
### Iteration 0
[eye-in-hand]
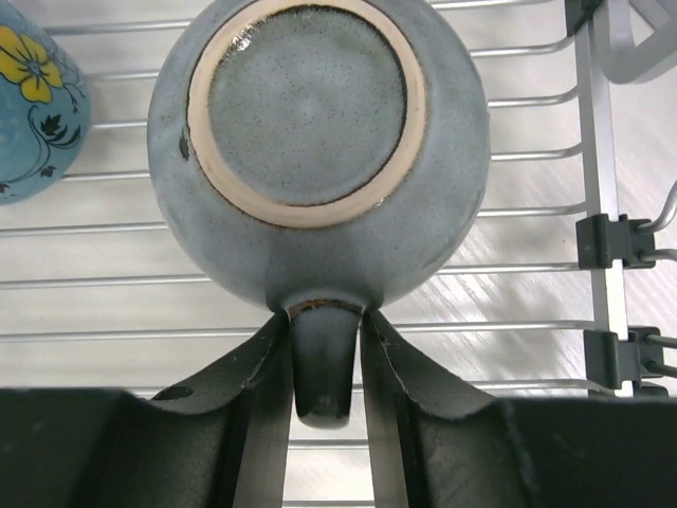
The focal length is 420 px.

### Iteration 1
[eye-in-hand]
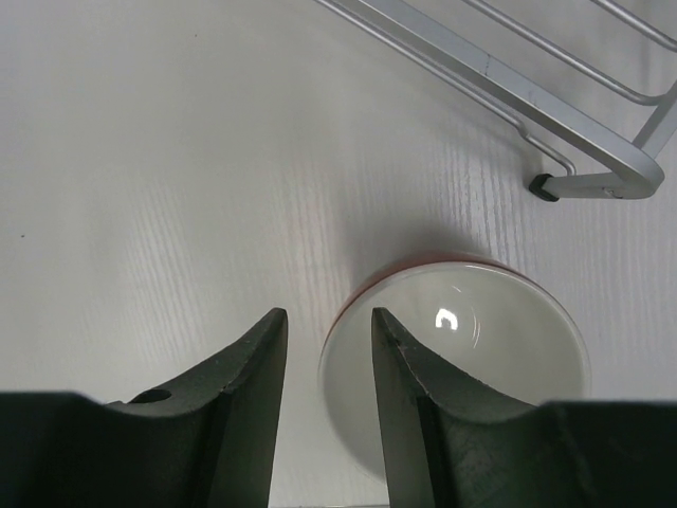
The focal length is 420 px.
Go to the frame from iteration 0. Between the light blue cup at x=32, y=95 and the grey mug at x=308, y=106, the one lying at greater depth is the light blue cup.
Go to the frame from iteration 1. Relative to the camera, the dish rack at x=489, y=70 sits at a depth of 0.127 m.
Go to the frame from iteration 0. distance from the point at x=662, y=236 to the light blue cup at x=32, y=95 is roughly 0.285 m
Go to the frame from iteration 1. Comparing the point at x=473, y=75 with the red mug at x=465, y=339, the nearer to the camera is the point at x=473, y=75.
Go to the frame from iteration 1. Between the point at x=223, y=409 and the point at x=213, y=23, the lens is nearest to the point at x=223, y=409.
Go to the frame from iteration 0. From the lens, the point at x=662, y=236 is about 0.205 m away.
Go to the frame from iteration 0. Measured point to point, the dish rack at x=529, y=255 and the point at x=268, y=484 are 0.170 m apart.
